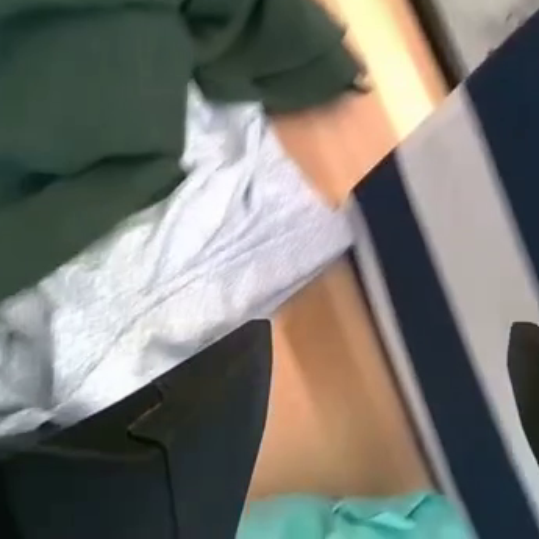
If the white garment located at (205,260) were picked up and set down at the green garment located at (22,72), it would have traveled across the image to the left.
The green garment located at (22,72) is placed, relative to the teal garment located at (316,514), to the left in this shot.
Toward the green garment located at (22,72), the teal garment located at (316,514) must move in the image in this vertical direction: up.
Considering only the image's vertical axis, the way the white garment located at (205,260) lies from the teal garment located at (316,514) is up.
